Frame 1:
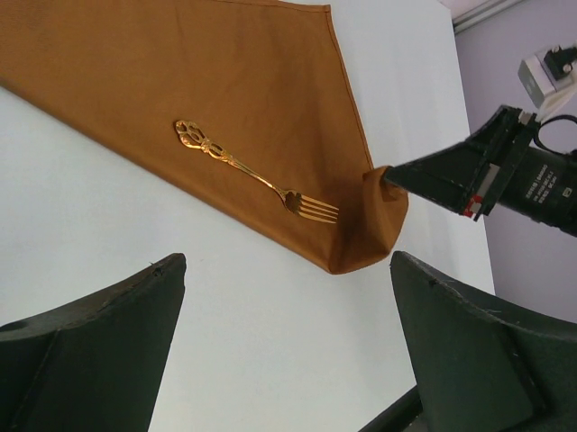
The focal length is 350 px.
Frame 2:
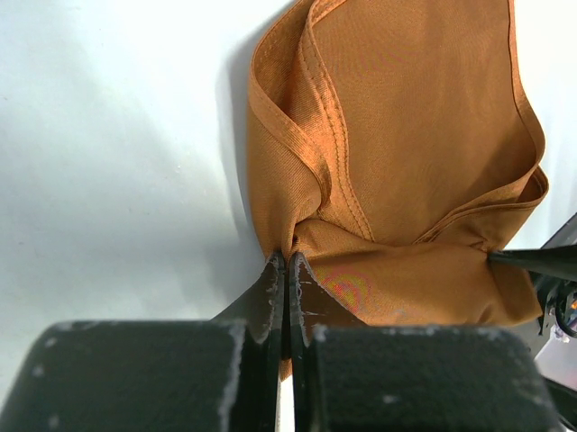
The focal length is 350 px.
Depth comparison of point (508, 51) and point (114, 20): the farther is point (508, 51).
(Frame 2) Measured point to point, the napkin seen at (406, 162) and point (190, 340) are nineteen centimetres apart.
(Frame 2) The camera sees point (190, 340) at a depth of three centimetres.
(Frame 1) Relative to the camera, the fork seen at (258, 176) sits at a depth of thirty-eight centimetres.
